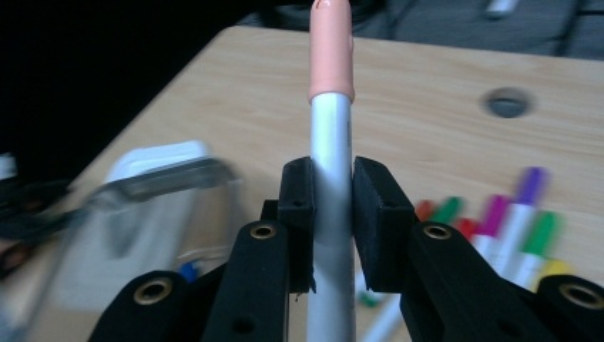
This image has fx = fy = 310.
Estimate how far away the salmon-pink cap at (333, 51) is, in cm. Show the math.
Physical span ≈ 1.6 cm
Opposite edges: (311, 51), (352, 51)
Span in the image = 352 - 311 = 41 px
Distance from the camera = focal length × physical span / span in the image = 310 × 1.6 / 41 = 12.1 cm
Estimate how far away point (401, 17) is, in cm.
148.9
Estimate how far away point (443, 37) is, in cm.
132.5
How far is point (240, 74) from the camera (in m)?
0.553
